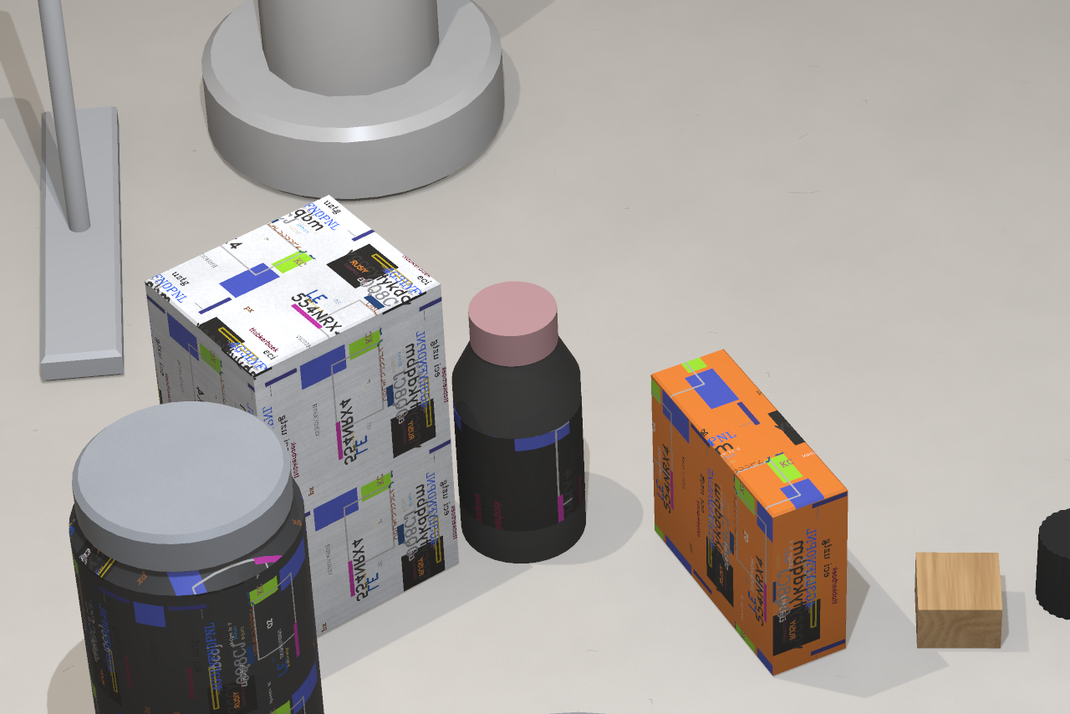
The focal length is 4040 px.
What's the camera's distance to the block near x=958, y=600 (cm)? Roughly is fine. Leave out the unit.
135
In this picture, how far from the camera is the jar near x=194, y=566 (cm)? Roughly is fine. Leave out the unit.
120
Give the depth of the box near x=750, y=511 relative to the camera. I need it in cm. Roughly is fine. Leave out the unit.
132
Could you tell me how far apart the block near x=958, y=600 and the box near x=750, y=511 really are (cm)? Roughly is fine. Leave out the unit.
8
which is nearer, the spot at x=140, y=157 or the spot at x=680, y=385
spot at x=680, y=385
